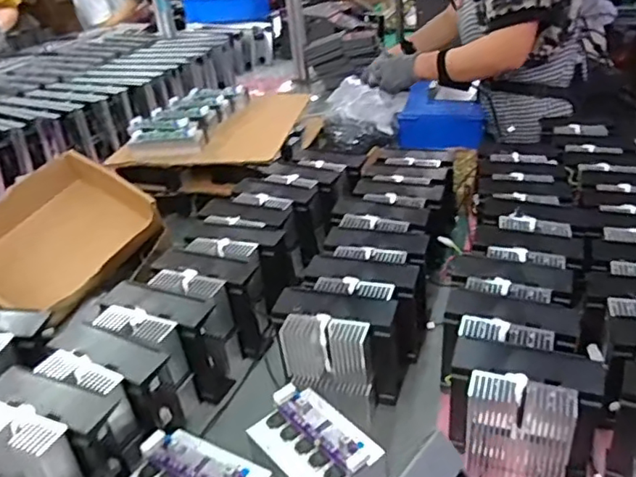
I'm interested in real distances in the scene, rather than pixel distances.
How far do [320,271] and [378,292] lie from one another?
8.2cm

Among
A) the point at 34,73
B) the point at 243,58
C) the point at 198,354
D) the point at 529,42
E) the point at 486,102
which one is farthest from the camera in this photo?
the point at 243,58

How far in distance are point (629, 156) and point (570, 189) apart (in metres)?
0.139

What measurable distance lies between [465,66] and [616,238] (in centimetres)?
54.1

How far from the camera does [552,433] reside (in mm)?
510

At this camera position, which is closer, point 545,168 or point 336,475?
point 336,475

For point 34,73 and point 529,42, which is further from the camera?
point 34,73

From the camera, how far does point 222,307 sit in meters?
0.697

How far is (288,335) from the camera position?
0.617m

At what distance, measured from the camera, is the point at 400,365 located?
69.1 cm

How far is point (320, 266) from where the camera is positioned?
693 mm

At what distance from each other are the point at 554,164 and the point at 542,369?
0.455 meters

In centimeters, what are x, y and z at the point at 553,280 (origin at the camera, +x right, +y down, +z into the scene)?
(26.2, 4.6, 61.2)

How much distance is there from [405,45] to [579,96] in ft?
1.626

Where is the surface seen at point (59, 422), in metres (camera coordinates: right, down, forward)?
(-0.220, 0.157, 0.534)

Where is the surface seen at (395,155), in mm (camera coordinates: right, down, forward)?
(133, -141, 953)

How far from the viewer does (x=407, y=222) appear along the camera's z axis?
29.83 inches

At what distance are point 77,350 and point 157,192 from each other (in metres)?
0.499

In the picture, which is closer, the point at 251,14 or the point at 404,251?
the point at 404,251

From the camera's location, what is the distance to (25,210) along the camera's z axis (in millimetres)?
849

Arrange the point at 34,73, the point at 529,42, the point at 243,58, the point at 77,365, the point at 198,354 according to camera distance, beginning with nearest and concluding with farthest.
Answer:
the point at 77,365, the point at 198,354, the point at 529,42, the point at 34,73, the point at 243,58

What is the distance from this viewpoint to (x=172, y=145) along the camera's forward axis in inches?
41.33

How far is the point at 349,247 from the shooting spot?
28.50 inches
